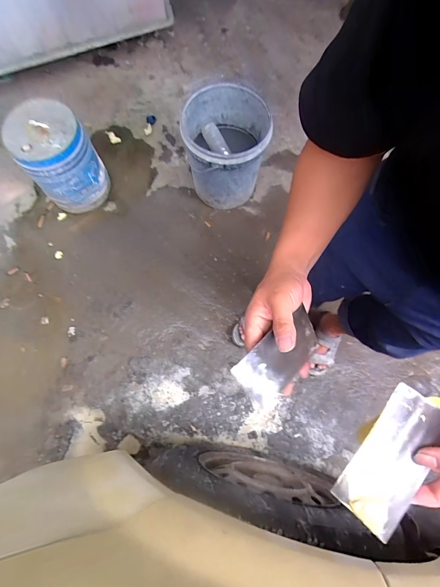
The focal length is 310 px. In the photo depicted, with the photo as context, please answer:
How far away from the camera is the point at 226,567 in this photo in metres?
0.364

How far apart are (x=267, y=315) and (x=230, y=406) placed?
2.923 feet

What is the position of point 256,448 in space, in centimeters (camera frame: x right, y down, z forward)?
(13.2, 56.2, 113.1)

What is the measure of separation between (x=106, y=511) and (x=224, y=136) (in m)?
1.300

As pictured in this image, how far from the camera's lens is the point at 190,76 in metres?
1.652

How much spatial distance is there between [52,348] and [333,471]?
1152 millimetres

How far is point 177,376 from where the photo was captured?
1.192 metres

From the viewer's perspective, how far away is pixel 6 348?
1.233 meters

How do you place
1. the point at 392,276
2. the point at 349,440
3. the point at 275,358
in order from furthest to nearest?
the point at 349,440
the point at 392,276
the point at 275,358

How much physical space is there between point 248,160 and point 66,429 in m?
1.175

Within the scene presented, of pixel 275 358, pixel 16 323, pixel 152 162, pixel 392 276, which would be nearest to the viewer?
pixel 275 358

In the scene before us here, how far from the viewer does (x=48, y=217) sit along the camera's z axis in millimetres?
1395

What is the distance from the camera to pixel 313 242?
400 mm

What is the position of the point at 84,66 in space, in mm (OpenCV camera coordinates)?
(-687, -1147, 1572)

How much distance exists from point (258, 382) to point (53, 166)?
1107 mm

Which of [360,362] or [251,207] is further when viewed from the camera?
[251,207]

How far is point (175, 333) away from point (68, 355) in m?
0.430

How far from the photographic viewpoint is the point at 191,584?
1.110 feet

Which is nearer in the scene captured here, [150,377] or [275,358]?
[275,358]

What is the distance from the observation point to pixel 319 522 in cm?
57.0

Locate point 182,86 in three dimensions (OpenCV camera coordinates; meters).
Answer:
(-0.195, -1.074, 1.614)

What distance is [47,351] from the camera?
1.232 metres

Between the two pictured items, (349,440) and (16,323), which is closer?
(349,440)
